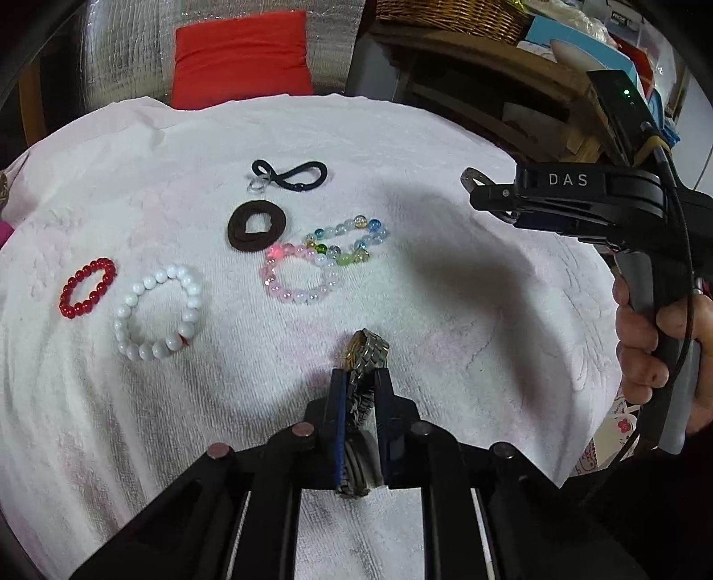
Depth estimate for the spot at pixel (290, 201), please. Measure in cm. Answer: 20.6
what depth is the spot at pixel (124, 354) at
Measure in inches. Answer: 4.6
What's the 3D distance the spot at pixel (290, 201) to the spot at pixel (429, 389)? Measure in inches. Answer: 6.8
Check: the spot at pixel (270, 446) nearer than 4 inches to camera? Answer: yes
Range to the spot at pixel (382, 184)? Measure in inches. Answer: 9.5
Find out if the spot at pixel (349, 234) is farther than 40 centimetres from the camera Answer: no
